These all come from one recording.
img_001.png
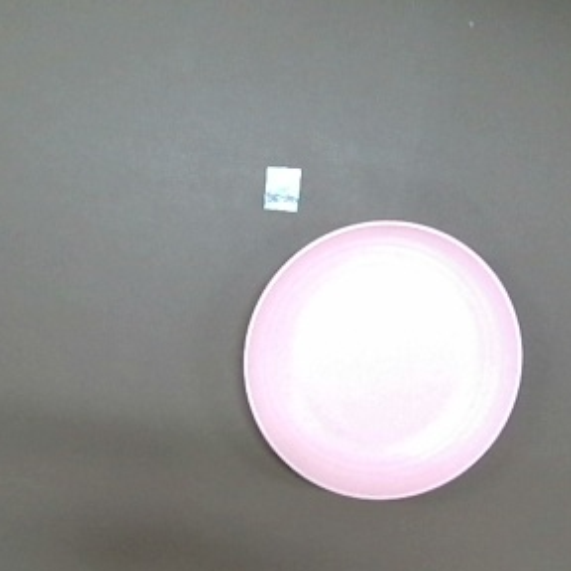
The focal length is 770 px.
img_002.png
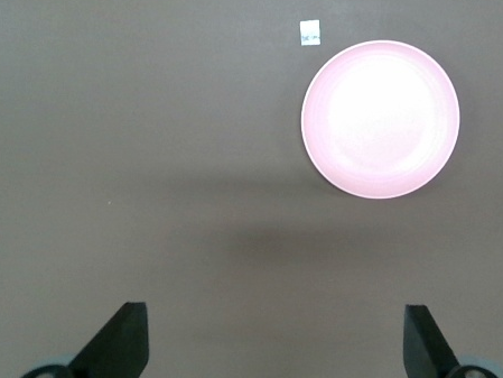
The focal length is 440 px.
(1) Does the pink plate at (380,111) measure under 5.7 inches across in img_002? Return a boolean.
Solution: false
